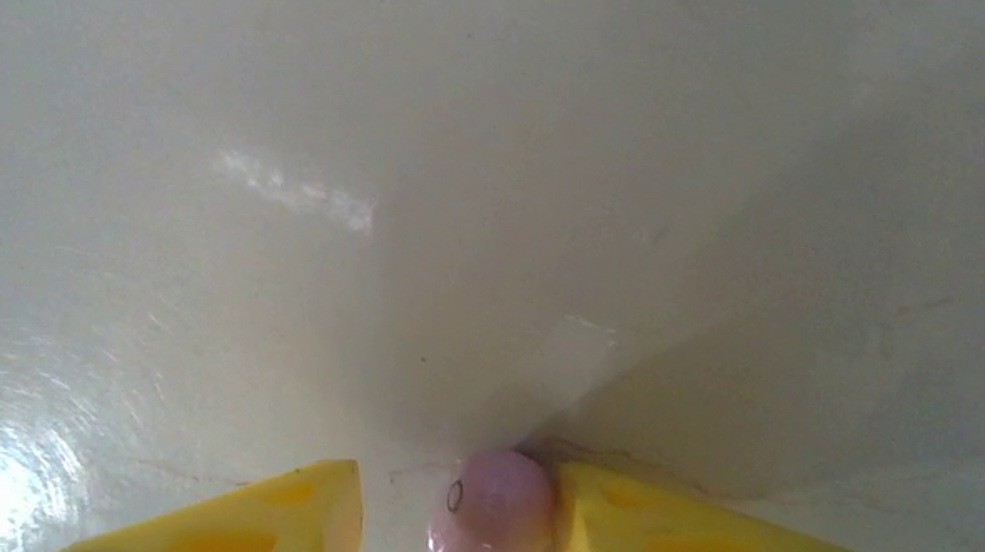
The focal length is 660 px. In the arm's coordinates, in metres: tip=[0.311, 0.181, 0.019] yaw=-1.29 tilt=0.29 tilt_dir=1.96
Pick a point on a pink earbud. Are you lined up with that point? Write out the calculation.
Pink earbud: at (489, 519)
Spot straight below the gripper: (456, 491)
Offset right in the image: about 0.007 m
Offset up in the image: about 0.005 m, ignoring height (the point only appears below the landing spot because of the viewpoint)
Image right, in the arm's axes = (cos(yaw), sin(yaw)) = (cos(-1.29), sin(-1.29)) = (0.277, -0.961)
Image up, in the arm's axes = (-sin(yaw), cos(yaw)) = (0.961, 0.277)
Move = offset right * image right + offset up * image up = 0.007 * (0.277, -0.961) + 0.005 * (0.961, 0.277) = (0.007, -0.005) m
Goal = tip + move = (0.311, 0.181) + (0.007, -0.005) = (0.318, 0.176) m
Length of the move = sqrt(0.007^2 + (-0.005)^2) = 0.009 m
Lined up (within 0.02 m)? 0.009 < 0.02, so yes
